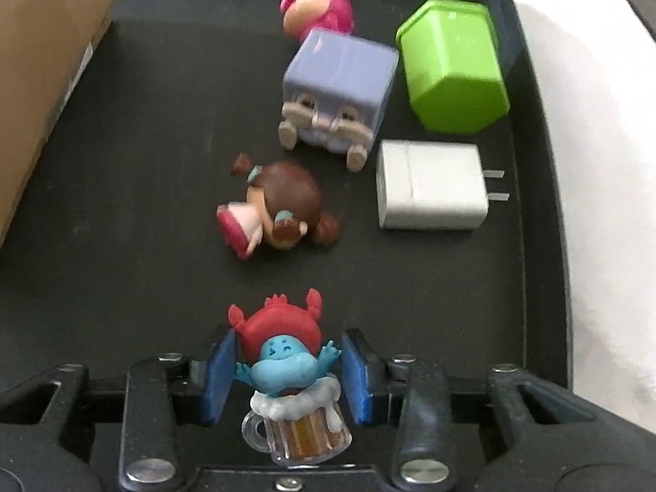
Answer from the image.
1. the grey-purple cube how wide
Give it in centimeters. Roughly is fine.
4 centimeters.
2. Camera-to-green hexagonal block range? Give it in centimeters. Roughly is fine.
19 centimeters.
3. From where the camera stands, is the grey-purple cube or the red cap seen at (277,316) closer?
The red cap.
